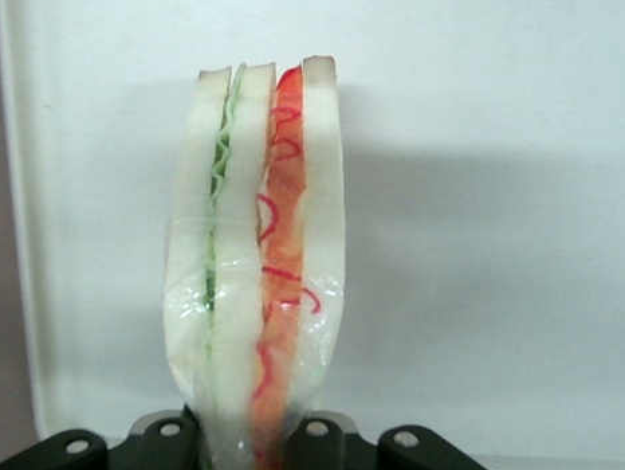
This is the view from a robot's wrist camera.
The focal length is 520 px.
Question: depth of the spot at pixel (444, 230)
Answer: 242 mm

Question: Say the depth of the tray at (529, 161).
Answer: 234 mm

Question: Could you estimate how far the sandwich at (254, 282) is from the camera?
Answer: 125 mm

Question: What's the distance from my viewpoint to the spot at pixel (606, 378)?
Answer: 270 mm

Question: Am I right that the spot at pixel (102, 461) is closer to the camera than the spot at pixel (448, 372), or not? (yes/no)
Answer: yes

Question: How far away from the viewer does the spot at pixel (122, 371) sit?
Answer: 261 mm

